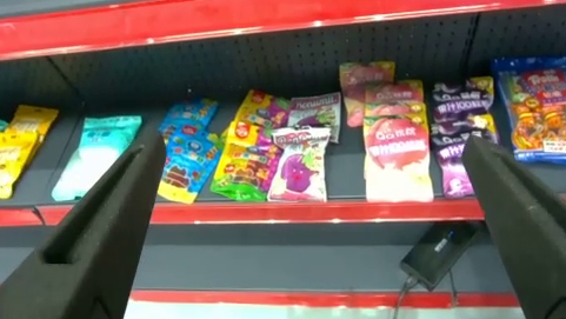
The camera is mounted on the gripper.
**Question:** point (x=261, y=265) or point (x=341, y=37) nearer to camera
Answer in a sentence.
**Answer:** Pretty sure it's point (x=341, y=37).

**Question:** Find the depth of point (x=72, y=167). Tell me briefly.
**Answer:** Estimated at 78.8 centimeters.

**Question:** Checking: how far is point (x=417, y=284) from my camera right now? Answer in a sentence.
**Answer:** The depth is 92.3 centimeters.

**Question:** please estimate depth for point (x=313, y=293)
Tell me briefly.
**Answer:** Looks like 95.3 centimeters.

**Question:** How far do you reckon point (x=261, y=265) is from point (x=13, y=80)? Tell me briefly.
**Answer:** Around 73.1 centimeters.

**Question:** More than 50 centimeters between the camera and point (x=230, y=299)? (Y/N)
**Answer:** Y

